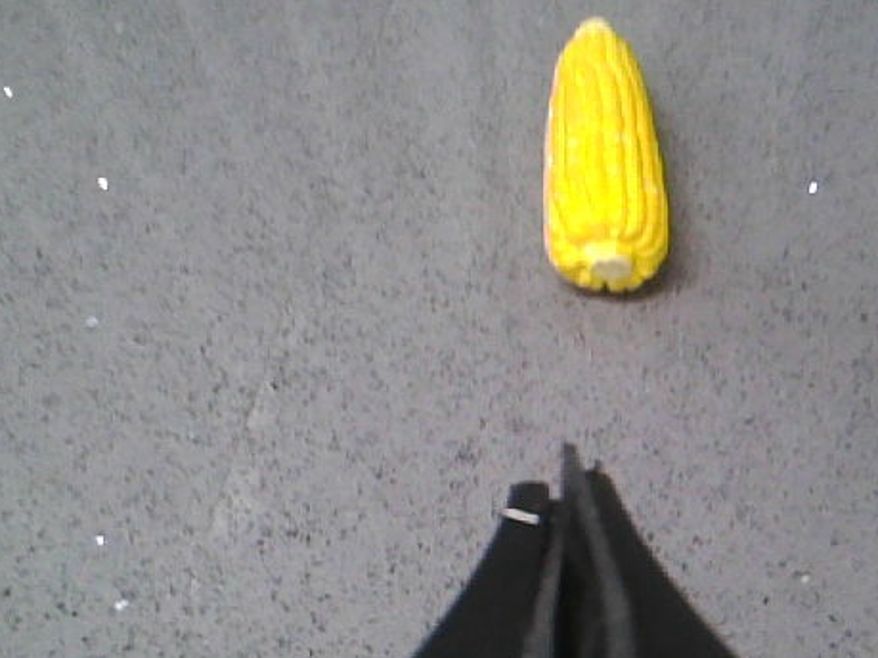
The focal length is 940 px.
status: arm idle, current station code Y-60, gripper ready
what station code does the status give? station code Y-60
What's the range from the camera to the corn cob located at [607, 155], in cm? 38.6
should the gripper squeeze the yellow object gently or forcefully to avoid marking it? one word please gently
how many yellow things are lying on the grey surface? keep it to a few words just one
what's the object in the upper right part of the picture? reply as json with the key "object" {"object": "corn cob"}
